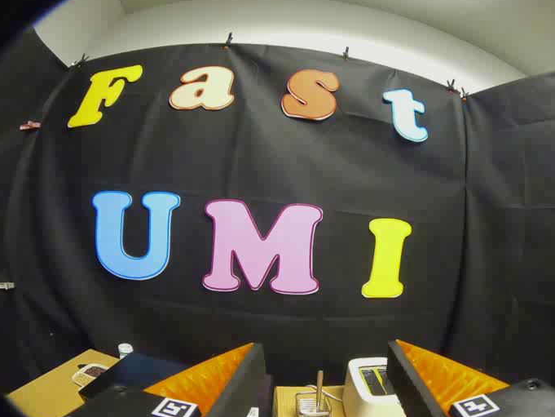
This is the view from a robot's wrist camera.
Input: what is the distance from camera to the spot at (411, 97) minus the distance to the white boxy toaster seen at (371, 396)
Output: 62.8 centimetres
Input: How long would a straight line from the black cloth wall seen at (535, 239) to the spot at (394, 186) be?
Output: 58.0 centimetres
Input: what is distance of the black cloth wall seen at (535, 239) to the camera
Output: 59.1 centimetres
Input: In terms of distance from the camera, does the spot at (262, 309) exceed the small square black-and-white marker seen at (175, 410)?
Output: yes
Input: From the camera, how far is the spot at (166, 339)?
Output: 73.4 centimetres
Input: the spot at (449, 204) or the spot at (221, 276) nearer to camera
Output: the spot at (221, 276)
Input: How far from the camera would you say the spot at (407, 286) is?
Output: 82.8 centimetres
